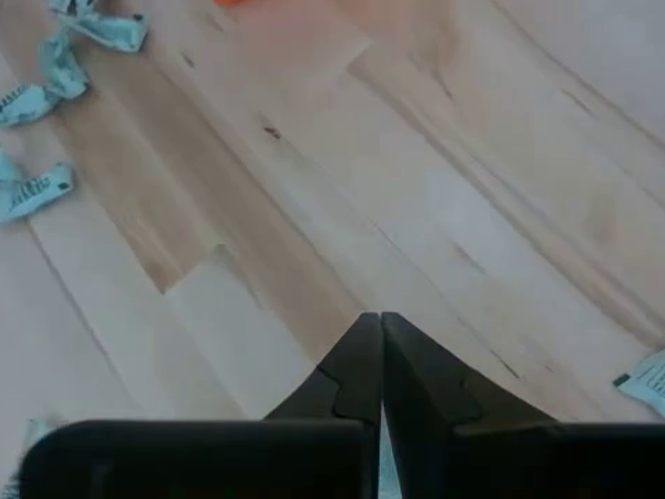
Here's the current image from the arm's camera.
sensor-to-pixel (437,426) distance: 63 millimeters
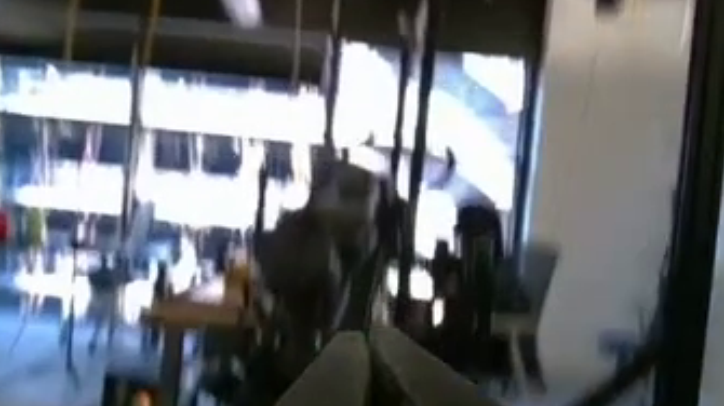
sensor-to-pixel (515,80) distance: 4288 millimeters
